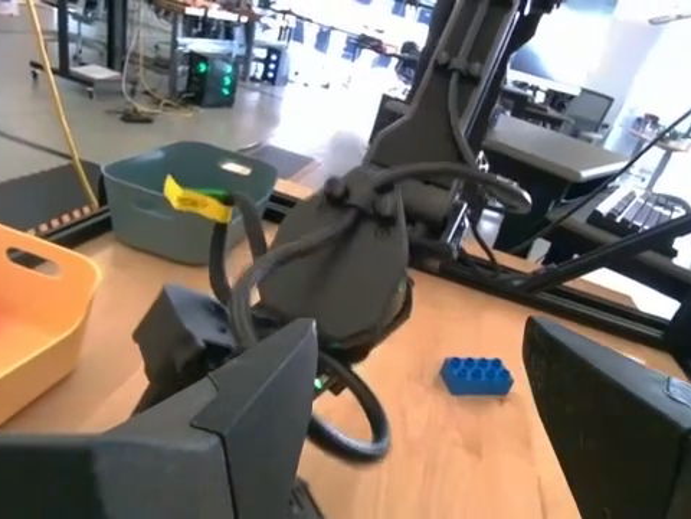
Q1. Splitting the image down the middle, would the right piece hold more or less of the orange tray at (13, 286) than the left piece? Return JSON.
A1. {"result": "less"}

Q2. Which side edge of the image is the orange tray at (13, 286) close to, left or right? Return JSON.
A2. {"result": "left"}

